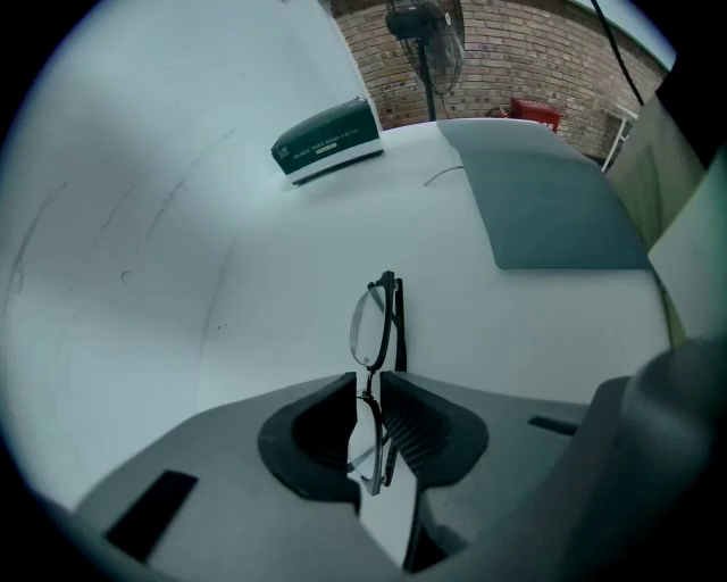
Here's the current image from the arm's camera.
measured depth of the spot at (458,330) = 0.148 metres
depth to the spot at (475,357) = 0.134 metres
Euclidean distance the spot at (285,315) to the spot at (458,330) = 0.203 metres
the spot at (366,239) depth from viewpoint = 0.220 metres
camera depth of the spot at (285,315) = 0.214 metres
